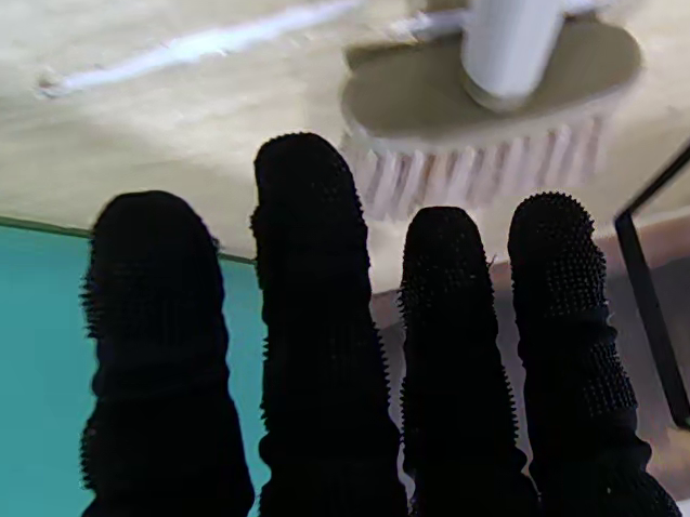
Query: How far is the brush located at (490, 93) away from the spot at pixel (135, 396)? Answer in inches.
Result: Approximately 3.7 in.
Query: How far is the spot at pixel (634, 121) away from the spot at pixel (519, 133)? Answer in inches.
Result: Approximately 4.5 in.
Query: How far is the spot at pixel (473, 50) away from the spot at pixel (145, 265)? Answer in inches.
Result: Approximately 3.1 in.
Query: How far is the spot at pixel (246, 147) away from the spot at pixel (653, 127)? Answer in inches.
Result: Approximately 6.7 in.
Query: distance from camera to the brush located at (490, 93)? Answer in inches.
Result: 5.2 in.
